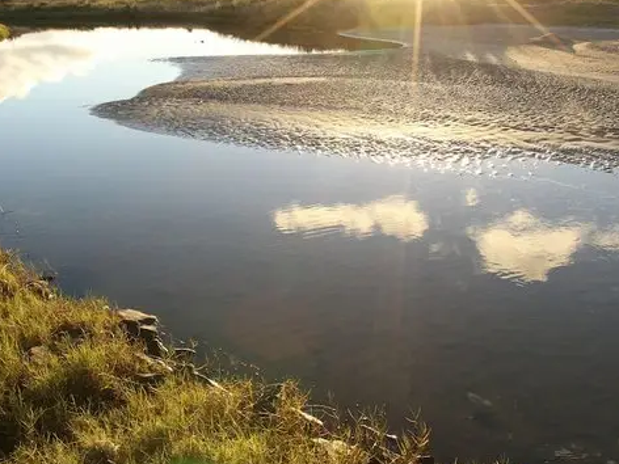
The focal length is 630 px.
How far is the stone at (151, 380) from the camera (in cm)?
694.1
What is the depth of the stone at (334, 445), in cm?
591.4
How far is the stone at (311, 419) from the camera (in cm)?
654.3
